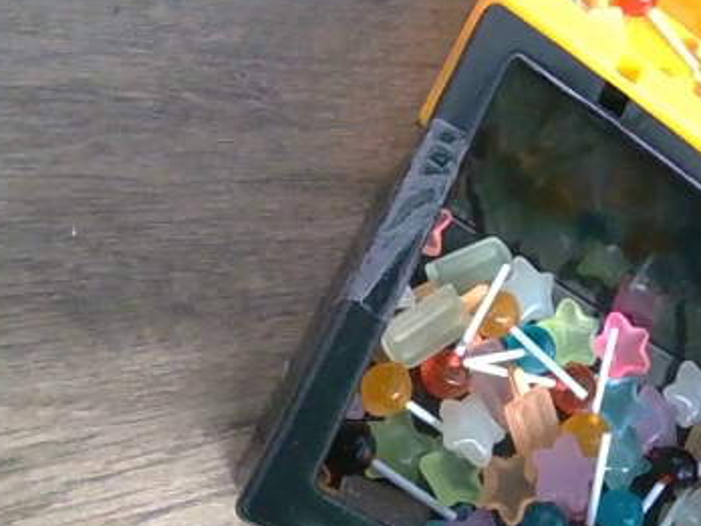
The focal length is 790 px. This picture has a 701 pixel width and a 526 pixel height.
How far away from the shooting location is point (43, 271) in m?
0.206

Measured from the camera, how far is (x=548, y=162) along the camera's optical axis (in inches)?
7.86

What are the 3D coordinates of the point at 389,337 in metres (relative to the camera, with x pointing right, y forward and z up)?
(0.011, 0.222, -0.021)

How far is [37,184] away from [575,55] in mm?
138

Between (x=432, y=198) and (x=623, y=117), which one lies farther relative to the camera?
(x=623, y=117)

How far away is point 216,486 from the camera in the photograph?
0.676 feet

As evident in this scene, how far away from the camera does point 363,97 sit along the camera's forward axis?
0.813 feet

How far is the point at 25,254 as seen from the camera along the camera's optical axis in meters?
0.205

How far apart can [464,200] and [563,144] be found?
48mm

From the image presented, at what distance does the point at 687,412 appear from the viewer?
25.0 cm

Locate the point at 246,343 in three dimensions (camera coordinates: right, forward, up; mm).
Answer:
(-28, 218, -22)

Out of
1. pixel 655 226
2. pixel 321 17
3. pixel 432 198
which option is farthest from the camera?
pixel 321 17

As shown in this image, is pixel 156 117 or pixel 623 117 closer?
pixel 623 117

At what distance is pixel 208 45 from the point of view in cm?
23.6

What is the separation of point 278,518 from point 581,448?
4.97 inches

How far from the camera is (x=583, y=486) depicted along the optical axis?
0.729ft

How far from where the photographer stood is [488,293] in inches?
8.64

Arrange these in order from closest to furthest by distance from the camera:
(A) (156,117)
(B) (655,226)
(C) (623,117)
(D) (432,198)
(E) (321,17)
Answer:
(D) (432,198) → (C) (623,117) → (B) (655,226) → (A) (156,117) → (E) (321,17)

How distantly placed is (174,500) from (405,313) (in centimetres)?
8.0

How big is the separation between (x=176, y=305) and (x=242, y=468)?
47 millimetres

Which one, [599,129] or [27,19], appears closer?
[599,129]

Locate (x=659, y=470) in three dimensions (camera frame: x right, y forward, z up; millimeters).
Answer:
(97, 239, -65)

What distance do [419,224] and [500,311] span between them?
8.5 cm
